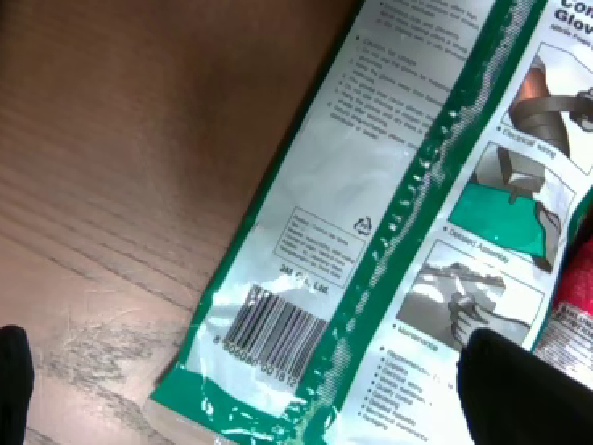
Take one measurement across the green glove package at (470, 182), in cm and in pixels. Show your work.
Actual span ~ 12.8 cm
Edge pixels: (308, 100), (572, 234)
Apparent span = sqrt((572 - 308)**2 + (234 - 100)**2) = 296 px
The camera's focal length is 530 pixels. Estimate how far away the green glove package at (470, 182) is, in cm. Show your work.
Distance from the camera = focal length * actual span / apparent span = 530 * 12.8 / 296 = 22.9 cm
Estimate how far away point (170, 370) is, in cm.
23.3
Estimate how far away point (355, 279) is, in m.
0.22
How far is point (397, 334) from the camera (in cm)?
22.1
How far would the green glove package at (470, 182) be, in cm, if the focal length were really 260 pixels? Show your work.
Distance from the camera = focal length * actual span / apparent span = 260 * 12.8 / 296 = 11.2 cm
